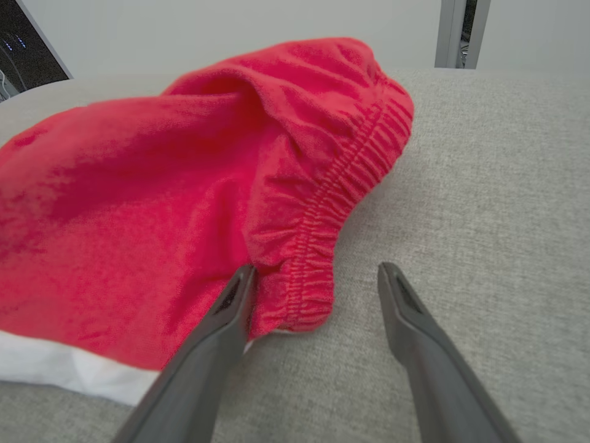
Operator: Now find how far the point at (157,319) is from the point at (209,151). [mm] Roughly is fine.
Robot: 61 millimetres
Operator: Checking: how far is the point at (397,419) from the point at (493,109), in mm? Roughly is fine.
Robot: 196 millimetres
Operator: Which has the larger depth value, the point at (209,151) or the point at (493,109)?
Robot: the point at (493,109)
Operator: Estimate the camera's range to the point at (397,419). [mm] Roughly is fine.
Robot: 84 millimetres
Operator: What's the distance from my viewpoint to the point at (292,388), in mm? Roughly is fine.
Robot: 96 millimetres
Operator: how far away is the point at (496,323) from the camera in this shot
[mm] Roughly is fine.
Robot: 96 millimetres
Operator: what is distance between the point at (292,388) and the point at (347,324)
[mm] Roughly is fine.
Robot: 29 millimetres
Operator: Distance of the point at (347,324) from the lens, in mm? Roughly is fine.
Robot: 106 millimetres
